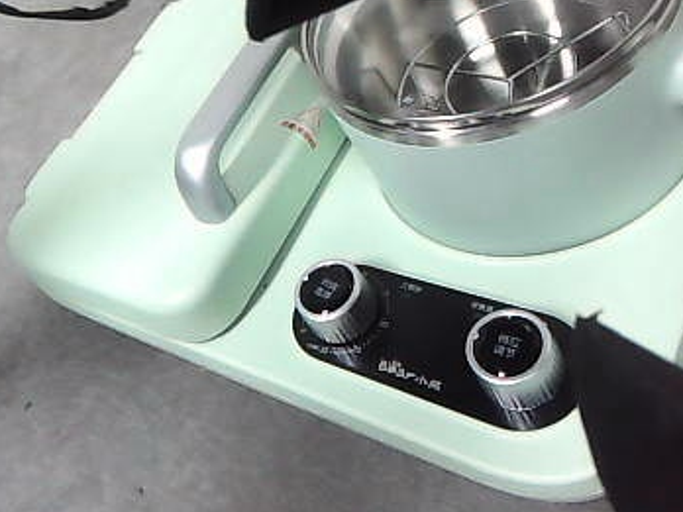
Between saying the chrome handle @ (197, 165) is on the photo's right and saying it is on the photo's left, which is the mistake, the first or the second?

the first

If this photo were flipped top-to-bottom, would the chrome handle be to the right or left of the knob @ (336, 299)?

left

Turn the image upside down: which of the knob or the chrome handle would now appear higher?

the knob

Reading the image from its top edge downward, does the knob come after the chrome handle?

yes

